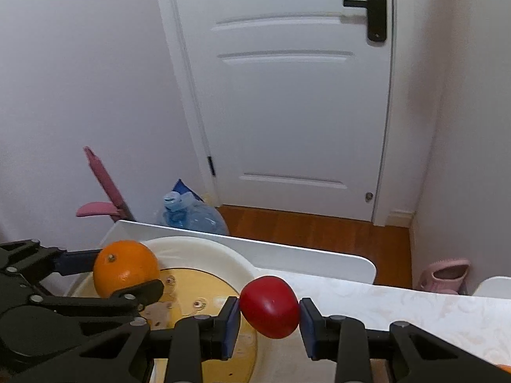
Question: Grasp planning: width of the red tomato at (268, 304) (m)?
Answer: Roughly 0.026 m.

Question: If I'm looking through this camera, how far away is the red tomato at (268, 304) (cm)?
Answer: Roughly 13.1 cm.

